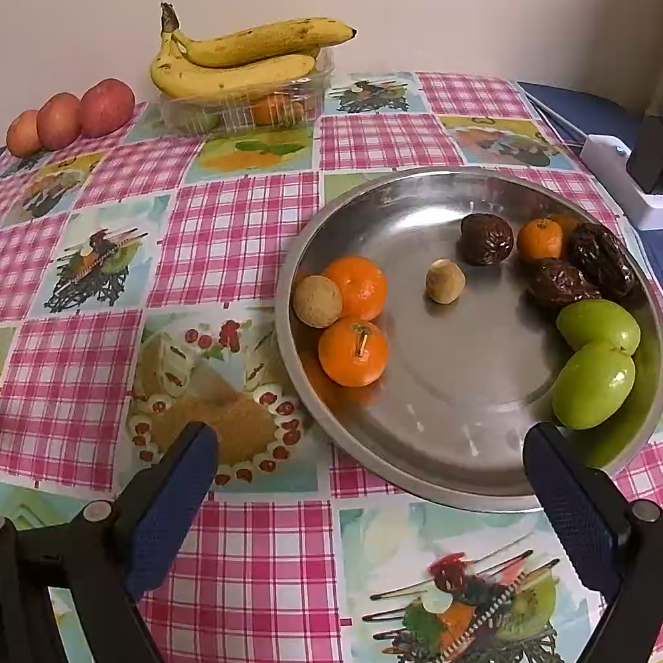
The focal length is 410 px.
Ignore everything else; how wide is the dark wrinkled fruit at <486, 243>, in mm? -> 35
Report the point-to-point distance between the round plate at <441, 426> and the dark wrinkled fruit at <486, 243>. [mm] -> 120
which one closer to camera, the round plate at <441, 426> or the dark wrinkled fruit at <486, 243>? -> round plate
